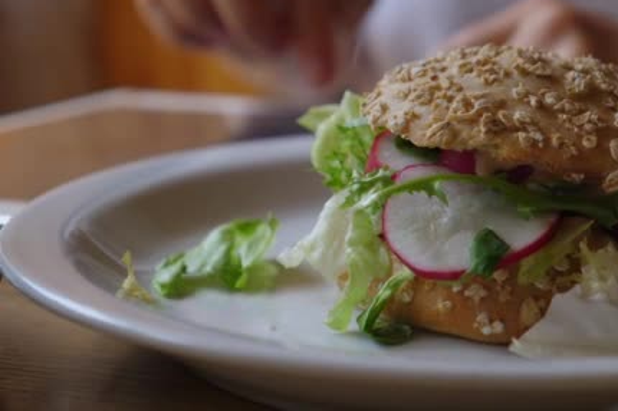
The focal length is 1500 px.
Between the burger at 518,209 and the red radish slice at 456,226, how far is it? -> 0.7 in
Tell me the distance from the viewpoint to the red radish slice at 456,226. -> 16.7 in
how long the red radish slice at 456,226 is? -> 1.9 in
